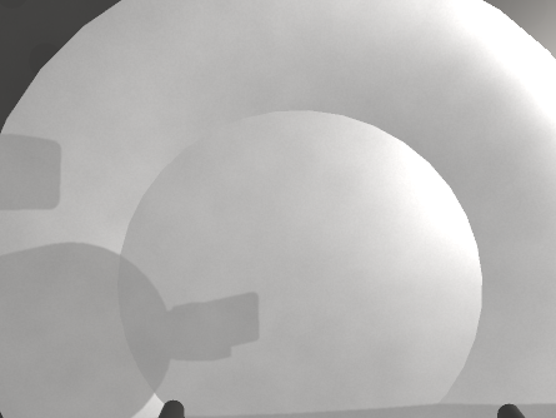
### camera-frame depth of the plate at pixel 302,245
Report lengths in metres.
Somewhere near 0.217 m.

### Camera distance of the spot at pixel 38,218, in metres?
Its depth is about 0.213 m.

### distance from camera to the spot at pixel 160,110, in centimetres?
20.8 cm, roughly.

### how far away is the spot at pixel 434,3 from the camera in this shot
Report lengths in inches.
Estimated at 7.5 in.

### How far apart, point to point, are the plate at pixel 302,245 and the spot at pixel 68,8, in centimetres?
I'd say 13.4 cm.

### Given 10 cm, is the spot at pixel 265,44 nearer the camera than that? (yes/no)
no

